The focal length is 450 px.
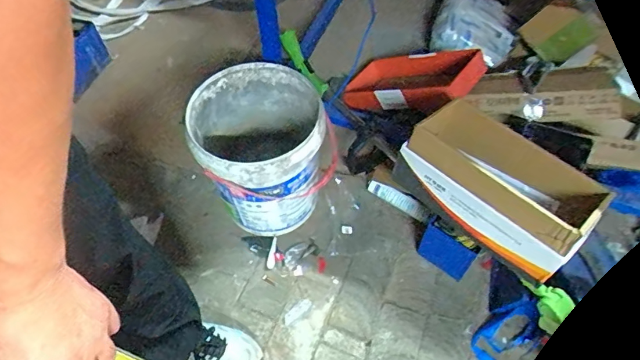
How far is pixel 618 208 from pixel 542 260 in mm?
450

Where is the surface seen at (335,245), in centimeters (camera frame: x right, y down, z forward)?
(4.2, 17.9, 121.6)

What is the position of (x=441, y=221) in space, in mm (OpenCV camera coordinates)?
(285, 97, 1050)

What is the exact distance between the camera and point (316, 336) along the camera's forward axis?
108.2 cm

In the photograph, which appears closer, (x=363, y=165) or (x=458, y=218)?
(x=458, y=218)

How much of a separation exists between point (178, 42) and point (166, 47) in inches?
1.99

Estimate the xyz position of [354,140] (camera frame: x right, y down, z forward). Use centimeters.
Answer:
(9.8, -11.1, 126.5)

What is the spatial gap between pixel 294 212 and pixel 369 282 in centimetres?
26.7

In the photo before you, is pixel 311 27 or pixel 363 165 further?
pixel 311 27

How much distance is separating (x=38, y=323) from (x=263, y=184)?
2.094 ft

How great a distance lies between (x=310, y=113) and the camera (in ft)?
3.70

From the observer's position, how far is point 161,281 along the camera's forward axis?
861 millimetres

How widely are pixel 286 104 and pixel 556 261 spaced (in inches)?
28.37

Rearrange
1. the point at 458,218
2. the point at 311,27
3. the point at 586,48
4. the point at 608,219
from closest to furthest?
1. the point at 458,218
2. the point at 608,219
3. the point at 586,48
4. the point at 311,27

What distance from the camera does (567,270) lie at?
95.2 centimetres

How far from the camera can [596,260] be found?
1.00 metres

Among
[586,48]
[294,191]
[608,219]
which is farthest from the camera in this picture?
[586,48]

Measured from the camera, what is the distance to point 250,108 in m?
1.22

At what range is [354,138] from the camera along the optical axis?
126.5 cm

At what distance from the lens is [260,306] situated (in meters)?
1.12

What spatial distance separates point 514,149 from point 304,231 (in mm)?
580

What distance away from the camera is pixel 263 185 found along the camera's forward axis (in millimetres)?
983

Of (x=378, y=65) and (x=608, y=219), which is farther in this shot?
(x=378, y=65)
